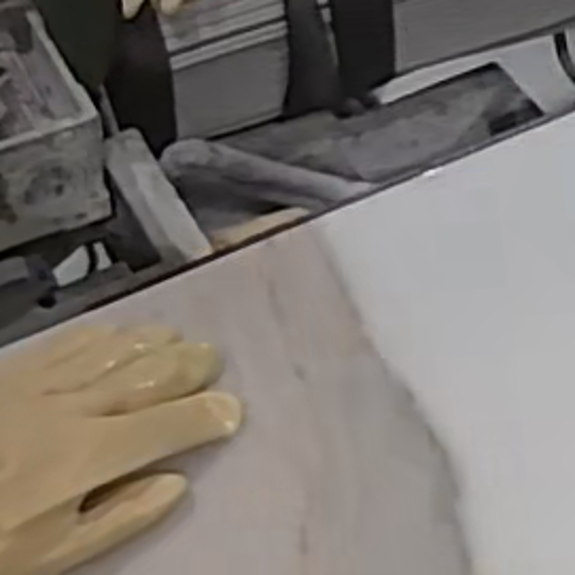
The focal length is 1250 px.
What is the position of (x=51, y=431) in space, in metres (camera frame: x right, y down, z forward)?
(-0.113, 0.069, 0.595)

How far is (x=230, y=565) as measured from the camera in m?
0.596

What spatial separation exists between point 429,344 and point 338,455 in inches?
3.13

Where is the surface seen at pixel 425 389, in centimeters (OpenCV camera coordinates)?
(7.1, 5.3, 65.4)

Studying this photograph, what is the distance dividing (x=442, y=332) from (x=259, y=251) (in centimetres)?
11.3

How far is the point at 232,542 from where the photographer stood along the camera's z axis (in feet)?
1.986

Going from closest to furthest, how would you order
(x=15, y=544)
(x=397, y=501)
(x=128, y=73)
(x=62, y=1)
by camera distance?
1. (x=15, y=544)
2. (x=397, y=501)
3. (x=62, y=1)
4. (x=128, y=73)

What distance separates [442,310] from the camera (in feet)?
2.228

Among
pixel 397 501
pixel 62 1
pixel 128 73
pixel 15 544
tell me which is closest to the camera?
pixel 15 544

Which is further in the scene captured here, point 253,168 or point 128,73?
point 128,73

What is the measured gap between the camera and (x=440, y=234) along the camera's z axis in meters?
0.707

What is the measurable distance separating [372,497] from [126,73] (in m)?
0.497

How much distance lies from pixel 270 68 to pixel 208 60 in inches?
2.14

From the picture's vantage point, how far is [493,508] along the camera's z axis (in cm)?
61.1

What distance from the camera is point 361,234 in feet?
2.338

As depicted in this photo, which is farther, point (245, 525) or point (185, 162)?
point (185, 162)

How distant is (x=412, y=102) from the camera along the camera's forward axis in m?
1.291

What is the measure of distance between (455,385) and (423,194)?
0.130m

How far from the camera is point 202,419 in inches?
24.85

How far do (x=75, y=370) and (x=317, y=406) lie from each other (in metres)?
0.126

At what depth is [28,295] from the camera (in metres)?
0.743

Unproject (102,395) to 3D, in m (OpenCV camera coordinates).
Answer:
(-0.092, 0.054, 0.620)

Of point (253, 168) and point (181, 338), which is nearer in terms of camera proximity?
point (181, 338)
